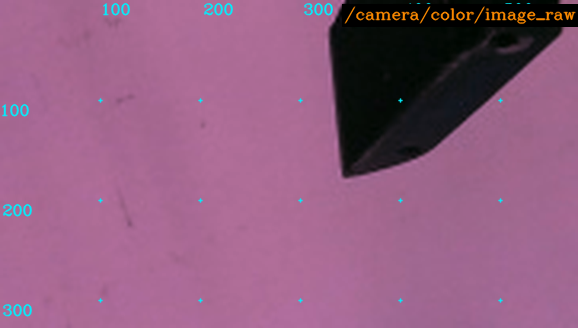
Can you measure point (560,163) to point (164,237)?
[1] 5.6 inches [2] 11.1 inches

1

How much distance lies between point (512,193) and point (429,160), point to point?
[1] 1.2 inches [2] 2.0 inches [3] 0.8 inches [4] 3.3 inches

1

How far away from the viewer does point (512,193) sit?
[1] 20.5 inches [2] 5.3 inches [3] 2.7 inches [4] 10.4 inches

4

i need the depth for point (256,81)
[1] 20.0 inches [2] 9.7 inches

2

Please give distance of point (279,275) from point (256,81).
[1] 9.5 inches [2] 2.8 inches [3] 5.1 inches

2

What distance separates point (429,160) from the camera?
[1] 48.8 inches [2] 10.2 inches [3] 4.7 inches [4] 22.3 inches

2

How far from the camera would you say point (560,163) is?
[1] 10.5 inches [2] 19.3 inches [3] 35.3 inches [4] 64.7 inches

1

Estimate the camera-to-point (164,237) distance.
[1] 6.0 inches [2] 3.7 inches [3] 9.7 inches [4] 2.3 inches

3

